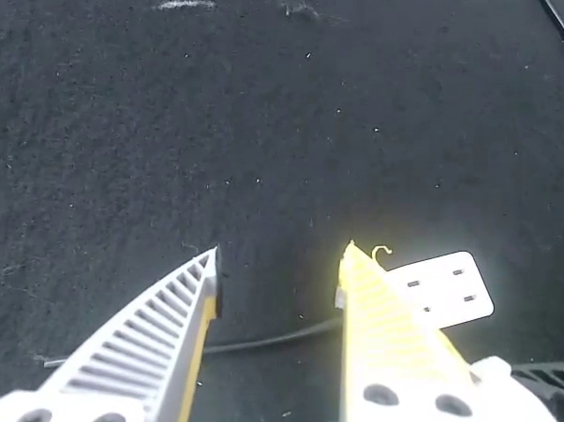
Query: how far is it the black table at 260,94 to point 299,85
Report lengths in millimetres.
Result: 24 mm
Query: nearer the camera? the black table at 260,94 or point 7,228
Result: point 7,228
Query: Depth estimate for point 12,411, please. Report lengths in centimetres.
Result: 6.7 cm
